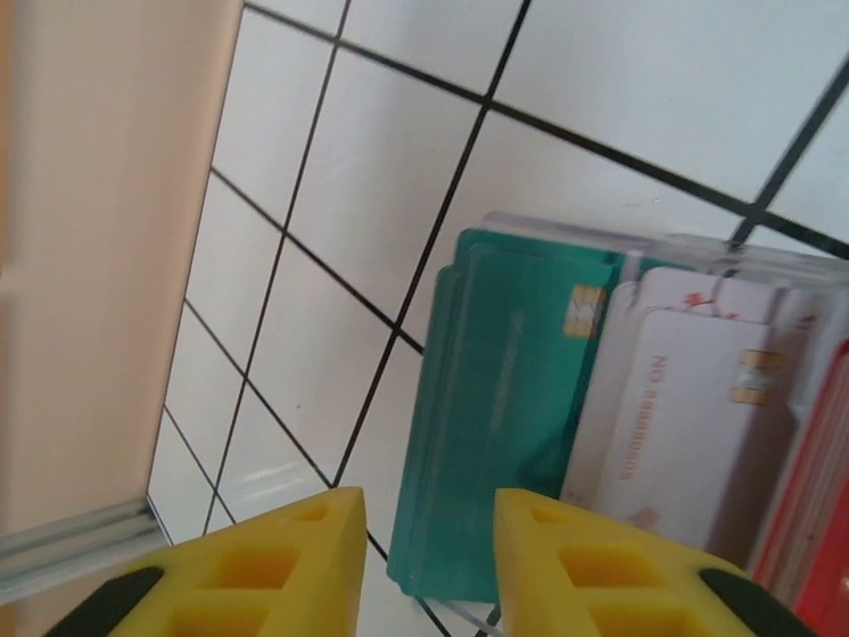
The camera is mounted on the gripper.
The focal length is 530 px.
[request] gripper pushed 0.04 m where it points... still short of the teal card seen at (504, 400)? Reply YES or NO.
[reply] NO
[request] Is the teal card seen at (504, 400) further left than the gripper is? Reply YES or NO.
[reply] NO
